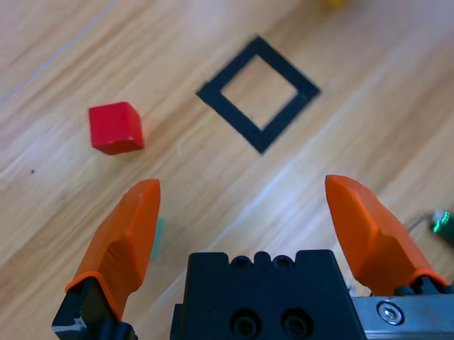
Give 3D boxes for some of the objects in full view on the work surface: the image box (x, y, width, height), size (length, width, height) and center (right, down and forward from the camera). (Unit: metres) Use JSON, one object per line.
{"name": "red cube", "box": [89, 102, 55, 53], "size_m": [0.043, 0.043, 0.040], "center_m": [-0.110, -0.040, 0.288]}

